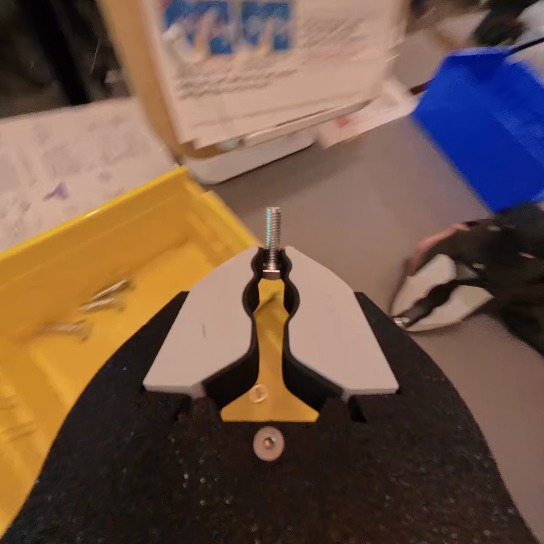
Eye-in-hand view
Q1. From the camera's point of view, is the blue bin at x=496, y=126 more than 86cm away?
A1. no

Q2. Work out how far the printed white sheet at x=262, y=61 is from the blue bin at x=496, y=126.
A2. about 41.5cm

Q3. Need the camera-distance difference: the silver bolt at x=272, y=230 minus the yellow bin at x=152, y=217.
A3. about -11.3cm

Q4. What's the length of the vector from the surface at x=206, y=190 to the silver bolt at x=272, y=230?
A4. about 25.6cm

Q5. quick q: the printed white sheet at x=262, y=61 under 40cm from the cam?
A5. yes

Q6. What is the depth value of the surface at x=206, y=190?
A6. about 34.9cm

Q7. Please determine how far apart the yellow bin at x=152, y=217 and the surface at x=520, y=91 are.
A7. about 74.5cm

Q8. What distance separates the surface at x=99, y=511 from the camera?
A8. about 4.1cm

